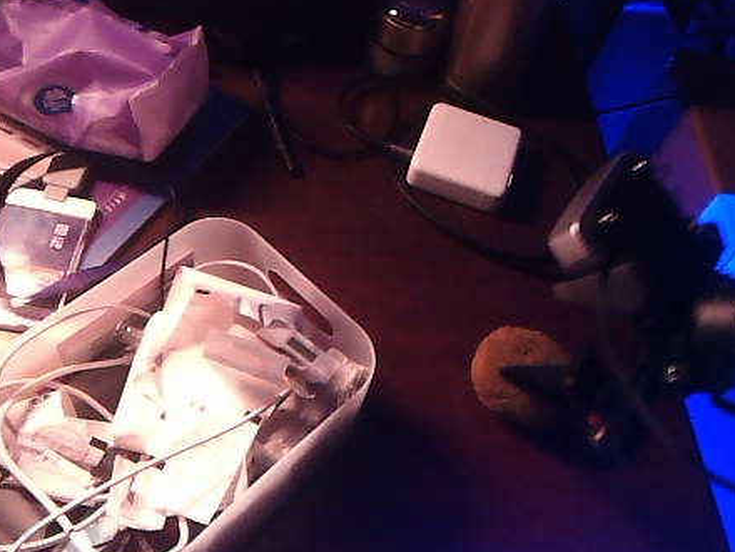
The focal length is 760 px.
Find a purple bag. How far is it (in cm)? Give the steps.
Location: (84, 71)
Opposite edges: (63, 142), (111, 12)
Size in pixels = √((111 − 63)² + (142 − 12)²) = 139 px
Physical size ≈ 9.7 cm
Distance = focal length × physical size ÷ size in pixels = 760 × 9.7 ÷ 139 = 53.0 cm
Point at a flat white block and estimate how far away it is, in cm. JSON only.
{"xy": [466, 154], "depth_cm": 60.6}
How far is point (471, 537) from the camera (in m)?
0.472
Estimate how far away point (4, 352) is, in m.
0.410
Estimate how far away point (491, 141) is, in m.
0.618
